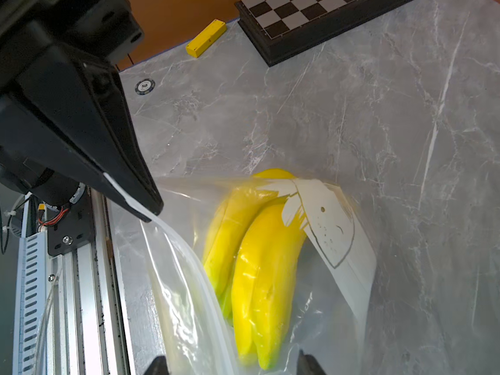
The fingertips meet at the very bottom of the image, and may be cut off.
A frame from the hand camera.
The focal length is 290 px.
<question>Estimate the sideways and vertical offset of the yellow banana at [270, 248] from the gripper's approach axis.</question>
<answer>right: 2.8 cm, then down: 5.2 cm</answer>
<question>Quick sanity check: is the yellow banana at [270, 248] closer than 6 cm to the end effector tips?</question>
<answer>no</answer>
